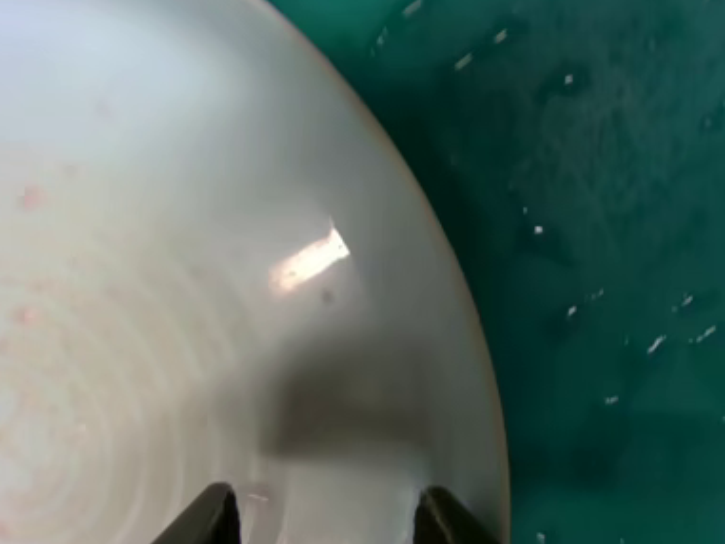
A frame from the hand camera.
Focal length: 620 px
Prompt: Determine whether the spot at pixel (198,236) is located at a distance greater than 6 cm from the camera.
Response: Yes.

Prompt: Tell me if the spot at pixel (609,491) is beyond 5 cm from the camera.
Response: Yes.

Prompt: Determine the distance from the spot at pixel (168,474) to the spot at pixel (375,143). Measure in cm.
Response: 6.9

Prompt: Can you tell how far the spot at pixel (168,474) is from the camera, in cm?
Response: 11.0

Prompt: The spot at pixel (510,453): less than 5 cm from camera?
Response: No.

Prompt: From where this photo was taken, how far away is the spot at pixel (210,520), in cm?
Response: 7.6

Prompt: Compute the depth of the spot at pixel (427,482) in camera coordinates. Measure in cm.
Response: 10.3

